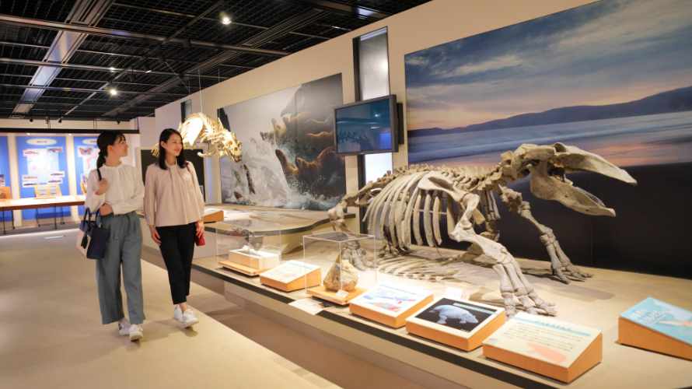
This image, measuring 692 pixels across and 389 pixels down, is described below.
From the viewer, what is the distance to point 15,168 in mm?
15680

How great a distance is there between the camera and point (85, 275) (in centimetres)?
693

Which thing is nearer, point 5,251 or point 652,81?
point 652,81

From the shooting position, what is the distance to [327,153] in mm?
7992

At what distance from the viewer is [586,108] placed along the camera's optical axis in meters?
4.54

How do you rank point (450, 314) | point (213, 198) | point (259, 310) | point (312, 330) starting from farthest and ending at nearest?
1. point (213, 198)
2. point (259, 310)
3. point (312, 330)
4. point (450, 314)

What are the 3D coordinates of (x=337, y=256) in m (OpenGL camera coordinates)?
(-0.06, -0.49, -3.59)

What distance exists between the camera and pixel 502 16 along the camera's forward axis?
16.8 ft

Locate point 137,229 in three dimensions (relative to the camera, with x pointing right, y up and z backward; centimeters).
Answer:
(-176, -29, -383)

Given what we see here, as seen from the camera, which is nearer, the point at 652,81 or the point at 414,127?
the point at 652,81

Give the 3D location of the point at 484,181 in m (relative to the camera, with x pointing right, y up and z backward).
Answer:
(1.27, 0.12, -4.14)

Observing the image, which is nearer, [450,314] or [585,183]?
[450,314]

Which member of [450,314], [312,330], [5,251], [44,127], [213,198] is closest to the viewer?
[450,314]

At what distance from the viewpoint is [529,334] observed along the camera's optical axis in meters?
2.46

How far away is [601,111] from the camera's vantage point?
445cm

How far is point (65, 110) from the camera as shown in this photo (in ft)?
53.6

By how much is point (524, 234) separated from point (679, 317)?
271 cm

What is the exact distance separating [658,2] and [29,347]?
6286 millimetres

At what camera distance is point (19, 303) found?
17.8 ft

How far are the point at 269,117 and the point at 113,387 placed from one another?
712cm

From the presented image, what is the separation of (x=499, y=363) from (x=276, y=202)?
24.8ft

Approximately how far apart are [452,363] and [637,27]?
3.62m

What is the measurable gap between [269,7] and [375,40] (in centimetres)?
188
